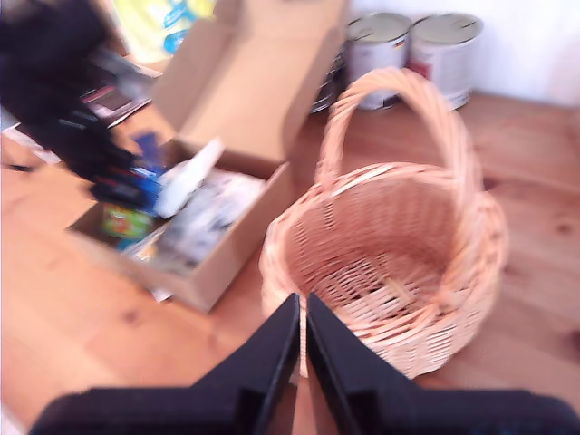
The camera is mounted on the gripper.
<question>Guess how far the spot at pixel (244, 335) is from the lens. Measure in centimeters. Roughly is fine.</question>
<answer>44</answer>
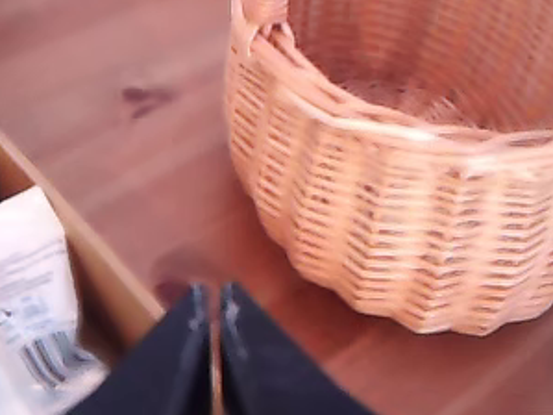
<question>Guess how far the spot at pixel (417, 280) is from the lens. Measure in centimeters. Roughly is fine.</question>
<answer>36</answer>
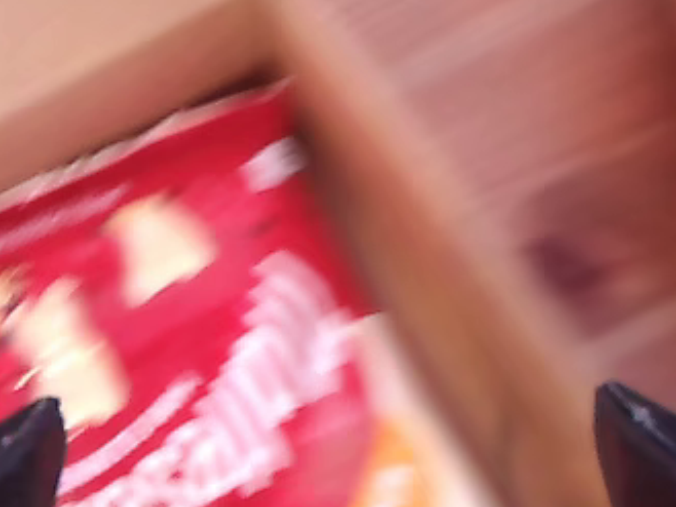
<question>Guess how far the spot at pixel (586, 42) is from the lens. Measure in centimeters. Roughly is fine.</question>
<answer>30</answer>
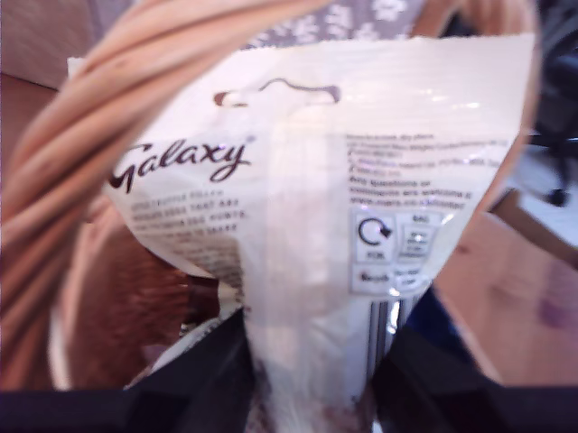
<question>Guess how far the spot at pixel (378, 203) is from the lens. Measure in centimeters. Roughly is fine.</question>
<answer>8</answer>
